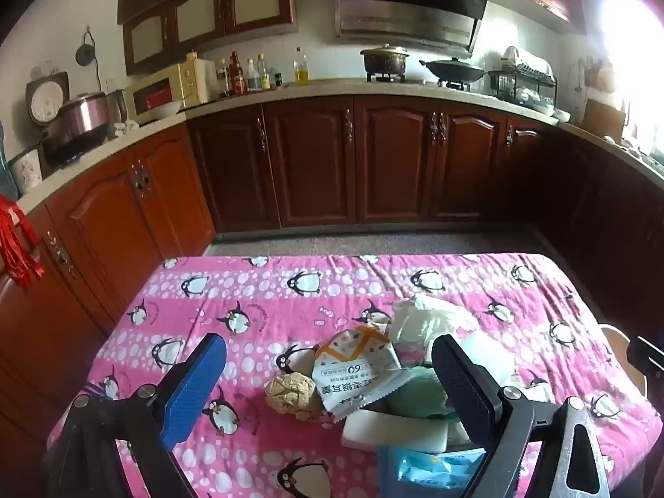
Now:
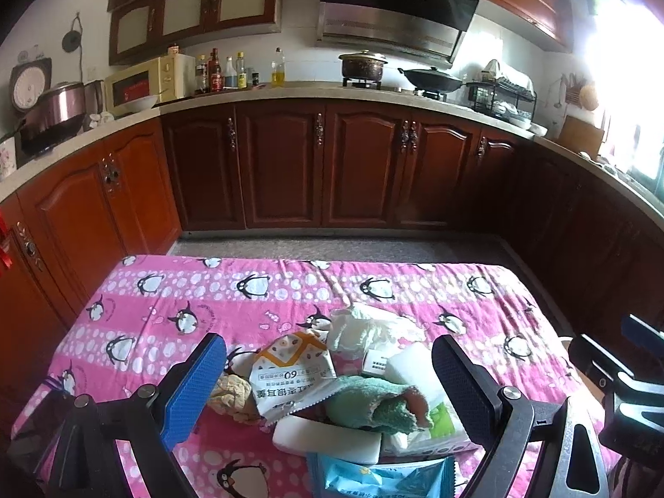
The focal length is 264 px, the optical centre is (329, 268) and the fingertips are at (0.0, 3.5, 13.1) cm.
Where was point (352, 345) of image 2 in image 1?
[413, 336]
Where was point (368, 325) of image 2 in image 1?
[428, 315]
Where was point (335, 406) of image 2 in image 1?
[405, 397]
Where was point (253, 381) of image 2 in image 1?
[317, 378]
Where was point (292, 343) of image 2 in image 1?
[353, 337]
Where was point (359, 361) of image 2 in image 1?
[419, 352]
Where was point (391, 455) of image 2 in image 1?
[456, 442]
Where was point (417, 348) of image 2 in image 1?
[479, 336]
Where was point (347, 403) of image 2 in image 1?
[418, 393]
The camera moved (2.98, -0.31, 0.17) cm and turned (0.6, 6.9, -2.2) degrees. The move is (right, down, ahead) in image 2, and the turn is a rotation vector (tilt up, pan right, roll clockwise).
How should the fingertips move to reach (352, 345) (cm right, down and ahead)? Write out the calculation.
In image 1: (413, 336)
Lens distortion: too large to triangulate
Depth ≈ 26.2 cm
Right of the camera ≈ 2.4 cm
Down from the camera ≈ 7.9 cm
Offset = (right, down, depth) − fingertips = (2.4, 7.9, 26.2) − (0.0, 3.5, 13.1) = (2.4, 4.4, 13.1) cm
Is that point where the fingertips would close? no
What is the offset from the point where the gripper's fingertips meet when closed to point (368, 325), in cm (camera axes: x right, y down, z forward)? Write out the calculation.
In image 1: (428, 315)
Lens distortion: too large to triangulate
Depth ≈ 26.6 cm
Right of the camera = (x − centre x) × depth / focal length = (368 − 329) × 26.6 / 264 = 3.9 cm
Down from the camera = (y − centre y) × depth / focal length = (325 − 268) × 26.6 / 264 = 5.7 cm
Offset = (right, down, depth) − fingertips = (3.9, 5.7, 26.6) − (0.0, 3.5, 13.1) = (3.9, 2.2, 13.5) cm
Is that point where the fingertips would close? no
